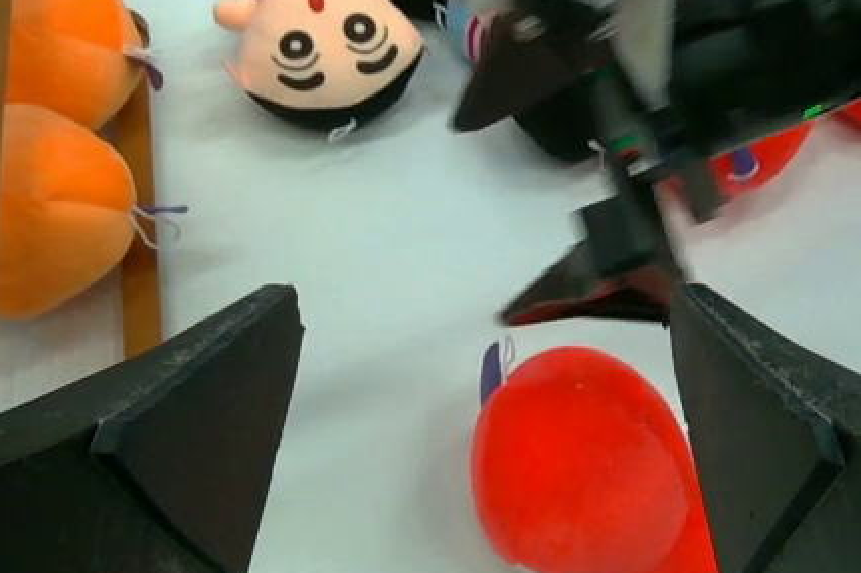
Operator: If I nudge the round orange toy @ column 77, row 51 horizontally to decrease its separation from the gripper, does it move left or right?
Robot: right
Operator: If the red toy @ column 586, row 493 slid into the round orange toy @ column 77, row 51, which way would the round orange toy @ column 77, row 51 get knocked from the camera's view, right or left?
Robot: left
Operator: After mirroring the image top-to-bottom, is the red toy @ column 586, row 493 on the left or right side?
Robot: right
